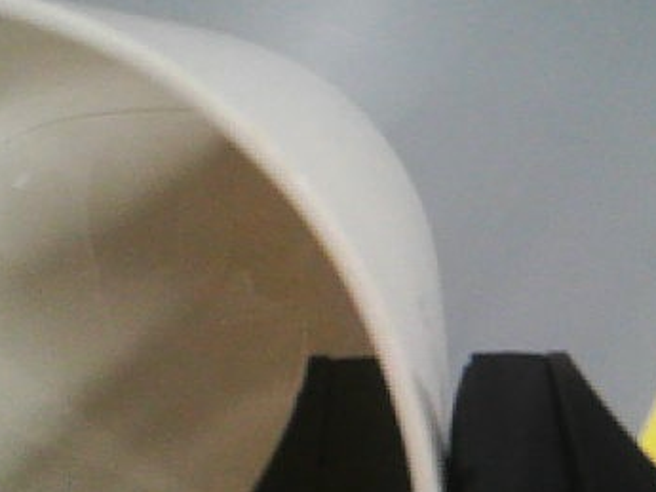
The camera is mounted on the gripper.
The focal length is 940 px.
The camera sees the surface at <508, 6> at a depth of 148.3 centimeters.
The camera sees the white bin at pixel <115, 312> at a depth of 20.0 centimeters.
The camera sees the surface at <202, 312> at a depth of 20.2 centimeters.
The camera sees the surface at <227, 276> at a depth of 20.0 centimeters.
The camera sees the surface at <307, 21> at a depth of 147.4 centimeters.
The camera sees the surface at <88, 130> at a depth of 18.0 centimeters.
